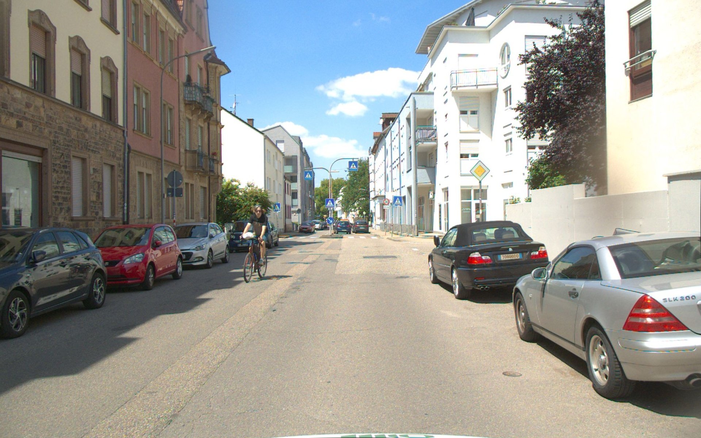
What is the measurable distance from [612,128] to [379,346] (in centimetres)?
1140

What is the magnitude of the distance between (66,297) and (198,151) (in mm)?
25247

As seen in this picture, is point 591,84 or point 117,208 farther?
point 117,208

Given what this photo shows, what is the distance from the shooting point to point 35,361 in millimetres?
6641

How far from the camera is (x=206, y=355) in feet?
21.7

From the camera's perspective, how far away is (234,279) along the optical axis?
1537cm

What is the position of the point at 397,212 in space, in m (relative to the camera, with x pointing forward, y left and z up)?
(57.76, -4.07, 0.27)

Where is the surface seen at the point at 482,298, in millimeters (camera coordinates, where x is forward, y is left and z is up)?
(11123, -2379, -1498)

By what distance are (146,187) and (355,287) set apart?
49.7 feet

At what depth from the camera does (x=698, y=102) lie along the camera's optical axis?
488 inches

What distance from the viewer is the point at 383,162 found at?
72.2 meters

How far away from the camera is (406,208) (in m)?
50.1

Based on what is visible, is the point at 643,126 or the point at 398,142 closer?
the point at 643,126

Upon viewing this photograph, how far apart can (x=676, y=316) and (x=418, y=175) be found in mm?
41602

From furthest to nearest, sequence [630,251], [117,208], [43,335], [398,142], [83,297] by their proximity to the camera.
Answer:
[398,142] → [117,208] → [83,297] → [43,335] → [630,251]

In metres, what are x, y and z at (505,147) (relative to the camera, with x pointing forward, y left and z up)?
(37.97, -9.63, 4.16)

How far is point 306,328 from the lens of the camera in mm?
8084

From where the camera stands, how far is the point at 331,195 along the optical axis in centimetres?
5598

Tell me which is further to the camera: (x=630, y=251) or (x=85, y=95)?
(x=85, y=95)

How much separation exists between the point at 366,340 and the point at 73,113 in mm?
14855

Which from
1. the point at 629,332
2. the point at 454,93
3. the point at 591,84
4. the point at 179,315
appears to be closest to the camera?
the point at 629,332

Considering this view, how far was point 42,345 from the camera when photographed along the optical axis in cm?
740

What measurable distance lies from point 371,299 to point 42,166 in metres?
11.2
